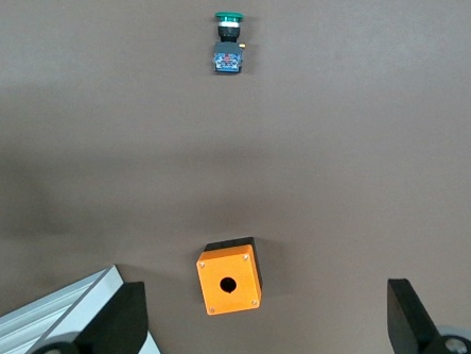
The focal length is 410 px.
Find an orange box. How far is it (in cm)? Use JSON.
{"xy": [229, 273], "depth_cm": 54.8}
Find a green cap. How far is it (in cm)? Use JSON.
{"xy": [224, 16], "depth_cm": 53.8}
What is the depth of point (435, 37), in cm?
56.8
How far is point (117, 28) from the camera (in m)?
0.567
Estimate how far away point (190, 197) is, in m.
0.597
